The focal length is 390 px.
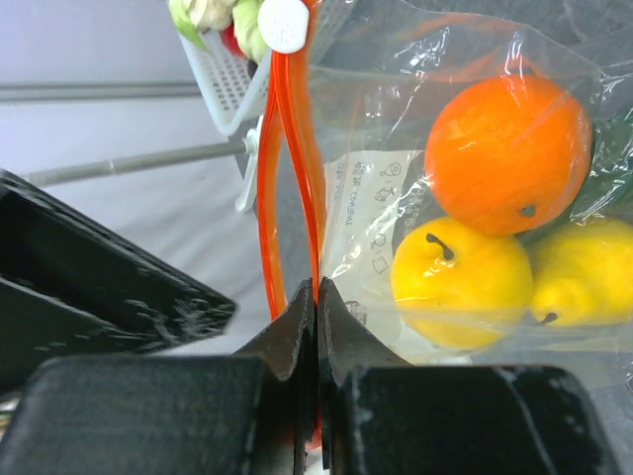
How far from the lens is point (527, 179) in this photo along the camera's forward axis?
0.190m

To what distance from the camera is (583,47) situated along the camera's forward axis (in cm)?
25.4

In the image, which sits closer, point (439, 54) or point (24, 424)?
point (24, 424)

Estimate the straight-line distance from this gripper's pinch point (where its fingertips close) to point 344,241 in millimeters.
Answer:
113

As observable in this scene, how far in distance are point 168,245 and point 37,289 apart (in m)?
0.655

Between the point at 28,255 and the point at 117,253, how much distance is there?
23mm

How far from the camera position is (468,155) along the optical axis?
0.638 ft

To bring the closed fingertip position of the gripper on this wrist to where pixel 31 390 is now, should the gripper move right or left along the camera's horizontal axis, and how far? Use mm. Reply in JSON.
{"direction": "left", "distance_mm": 24}

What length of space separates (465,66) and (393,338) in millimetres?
217

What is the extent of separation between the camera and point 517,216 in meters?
0.204

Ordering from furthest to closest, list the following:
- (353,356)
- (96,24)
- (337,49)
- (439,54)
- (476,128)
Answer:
(96,24) → (337,49) → (439,54) → (476,128) → (353,356)

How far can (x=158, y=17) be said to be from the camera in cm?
68.7

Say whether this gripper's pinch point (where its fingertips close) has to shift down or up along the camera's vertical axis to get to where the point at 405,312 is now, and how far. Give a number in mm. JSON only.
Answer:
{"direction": "down", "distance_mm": 29}

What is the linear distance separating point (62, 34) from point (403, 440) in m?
0.844

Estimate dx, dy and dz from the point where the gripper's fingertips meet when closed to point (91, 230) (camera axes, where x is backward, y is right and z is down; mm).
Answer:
(31, -69, -21)

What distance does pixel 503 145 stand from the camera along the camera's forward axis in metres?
0.187

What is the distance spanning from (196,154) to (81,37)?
0.312 m

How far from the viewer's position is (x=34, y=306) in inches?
4.46

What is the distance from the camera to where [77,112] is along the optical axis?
2.450 feet

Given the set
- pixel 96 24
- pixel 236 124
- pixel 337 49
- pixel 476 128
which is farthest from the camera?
pixel 96 24

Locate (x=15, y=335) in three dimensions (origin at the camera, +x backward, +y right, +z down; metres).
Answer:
(-0.112, -0.090, 0.028)

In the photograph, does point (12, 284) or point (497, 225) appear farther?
point (497, 225)

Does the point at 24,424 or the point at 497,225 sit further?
the point at 497,225

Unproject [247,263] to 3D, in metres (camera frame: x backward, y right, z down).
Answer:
(-0.784, -0.150, 0.050)

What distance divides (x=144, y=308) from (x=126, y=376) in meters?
0.106

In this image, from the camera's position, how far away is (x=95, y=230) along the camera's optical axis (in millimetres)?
119

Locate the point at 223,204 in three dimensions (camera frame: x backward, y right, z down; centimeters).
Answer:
(-81.0, -20.7, -7.2)
